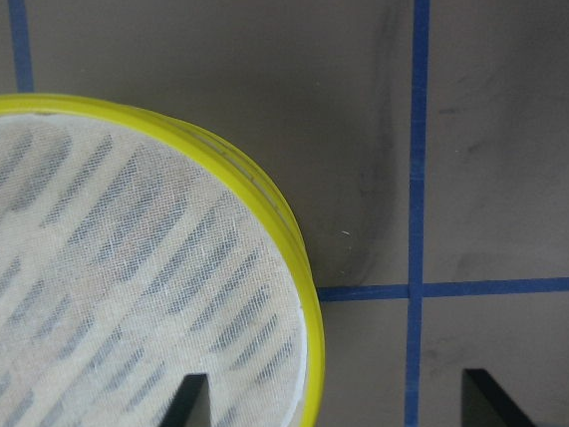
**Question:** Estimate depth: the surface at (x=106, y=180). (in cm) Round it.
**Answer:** I'd estimate 21 centimeters.

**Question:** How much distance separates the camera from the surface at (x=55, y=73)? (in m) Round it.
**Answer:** Estimated at 0.28 meters.

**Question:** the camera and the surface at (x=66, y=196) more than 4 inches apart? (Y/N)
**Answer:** Y

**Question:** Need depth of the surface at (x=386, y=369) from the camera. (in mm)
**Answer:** 321 millimeters, roughly.

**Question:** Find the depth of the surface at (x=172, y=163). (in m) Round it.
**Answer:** Estimated at 0.20 meters.

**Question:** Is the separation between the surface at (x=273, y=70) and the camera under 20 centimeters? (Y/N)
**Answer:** N

